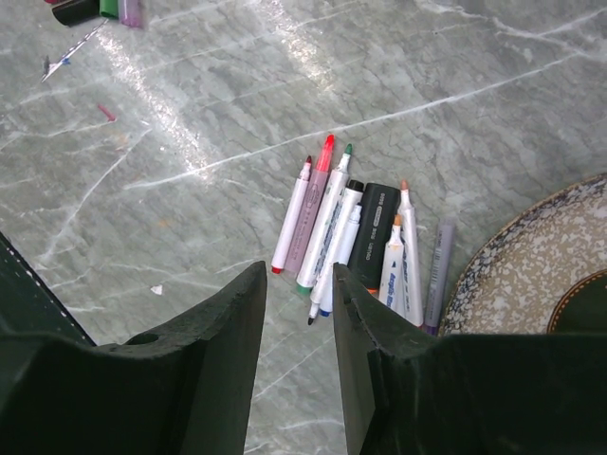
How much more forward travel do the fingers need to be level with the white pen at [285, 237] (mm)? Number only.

83

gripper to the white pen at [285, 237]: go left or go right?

left

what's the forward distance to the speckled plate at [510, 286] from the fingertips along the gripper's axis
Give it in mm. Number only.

55

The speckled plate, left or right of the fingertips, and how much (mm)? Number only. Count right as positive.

+147

